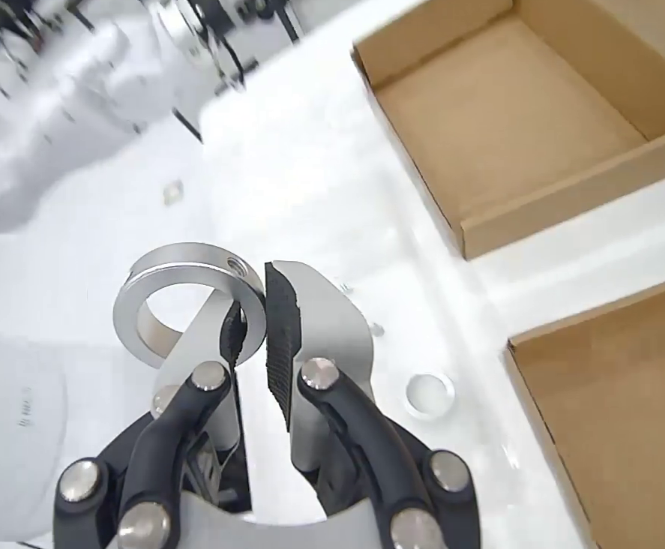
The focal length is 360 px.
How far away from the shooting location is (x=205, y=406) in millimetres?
78

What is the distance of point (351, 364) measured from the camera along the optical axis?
9.7cm

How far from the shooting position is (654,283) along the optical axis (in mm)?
324

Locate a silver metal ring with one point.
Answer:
[177,295]

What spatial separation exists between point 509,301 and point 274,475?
0.305 meters

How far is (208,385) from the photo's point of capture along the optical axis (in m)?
0.081

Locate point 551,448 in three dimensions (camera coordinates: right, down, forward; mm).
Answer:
(162, 131, 275)

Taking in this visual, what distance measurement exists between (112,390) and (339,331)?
40.9cm

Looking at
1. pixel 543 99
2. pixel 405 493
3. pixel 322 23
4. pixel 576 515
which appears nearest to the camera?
pixel 405 493

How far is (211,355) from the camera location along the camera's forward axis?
96 mm

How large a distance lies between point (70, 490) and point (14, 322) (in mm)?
2817

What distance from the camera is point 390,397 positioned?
0.367 meters

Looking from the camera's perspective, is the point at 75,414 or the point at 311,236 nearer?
the point at 75,414

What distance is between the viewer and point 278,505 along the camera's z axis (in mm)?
366

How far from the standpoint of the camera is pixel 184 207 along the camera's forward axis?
65.58 inches

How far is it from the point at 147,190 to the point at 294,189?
1.692 m

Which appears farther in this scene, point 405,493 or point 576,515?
point 576,515

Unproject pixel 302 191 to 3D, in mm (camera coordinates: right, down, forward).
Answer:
(-49, -117, 520)
